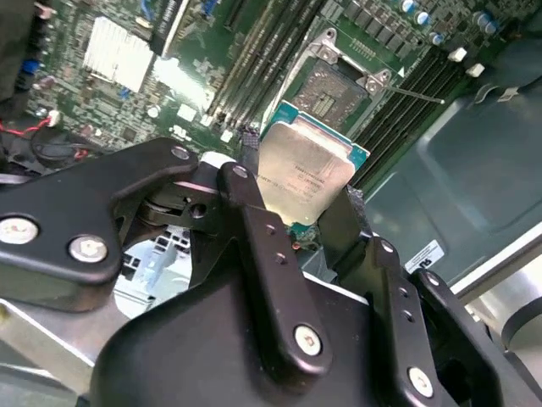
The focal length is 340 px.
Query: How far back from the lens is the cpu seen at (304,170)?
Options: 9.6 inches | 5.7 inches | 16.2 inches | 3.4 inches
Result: 5.7 inches
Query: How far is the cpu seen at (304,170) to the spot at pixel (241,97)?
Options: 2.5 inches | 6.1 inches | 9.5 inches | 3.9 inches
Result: 6.1 inches
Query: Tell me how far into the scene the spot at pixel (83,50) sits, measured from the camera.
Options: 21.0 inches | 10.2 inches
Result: 10.2 inches
